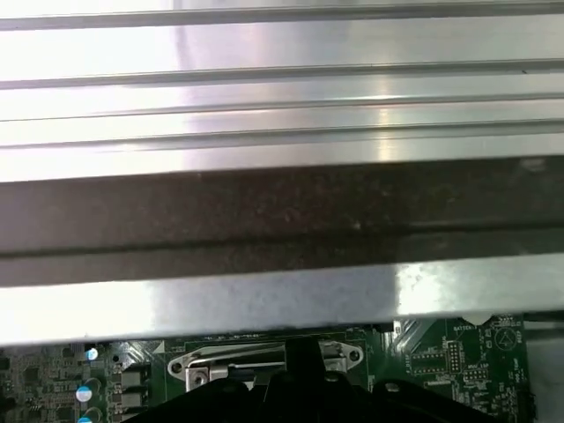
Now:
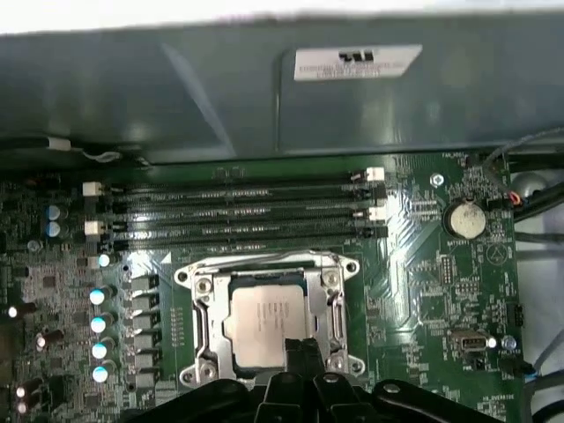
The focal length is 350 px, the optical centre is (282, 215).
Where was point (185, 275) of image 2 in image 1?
[179, 365]
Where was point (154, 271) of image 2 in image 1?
[146, 361]
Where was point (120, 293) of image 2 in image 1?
[109, 385]
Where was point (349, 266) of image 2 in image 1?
[352, 354]
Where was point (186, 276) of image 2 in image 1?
[180, 366]
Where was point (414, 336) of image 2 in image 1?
out of view
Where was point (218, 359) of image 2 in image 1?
out of view
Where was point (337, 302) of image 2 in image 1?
hidden
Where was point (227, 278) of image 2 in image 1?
[224, 370]
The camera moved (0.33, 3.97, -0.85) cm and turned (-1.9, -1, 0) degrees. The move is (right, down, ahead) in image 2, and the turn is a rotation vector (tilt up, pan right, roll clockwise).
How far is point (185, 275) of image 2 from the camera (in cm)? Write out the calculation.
Match in image 1: (179, 365)
Lens distortion: small
With the camera's turn undone = (179, 365) rotated by (1.9, 1, 0) degrees = (187, 351)
Disparity in y = 351 - 275 = 76 px
Pixels from centre = 351 - 215 = 136 px
Depth = (focal length × move down - pixels from centre × move ahead) / disparity = (350 × 3.97 - 136 × (-0.85)) / 76 = (1389.5 - (-115.6)) / 76 = 1505.1 / 76 = 19.8 cm
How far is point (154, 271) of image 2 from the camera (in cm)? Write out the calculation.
Match in image 1: (146, 361)
Lens distortion: small
With the camera's turn undone = (146, 361) rotated by (1.9, 1, 0) degrees = (155, 347)
Disparity in y = 347 - 271 = 76 px
Pixels from centre = 347 - 215 = 132 px
Depth = (focal length × move down - pixels from centre × move ahead) / disparity = (350 × 3.97 - 132 × (-0.85)) / 76 = (1389.5 - (-112.2)) / 76 = 1501.7 / 76 = 19.8 cm
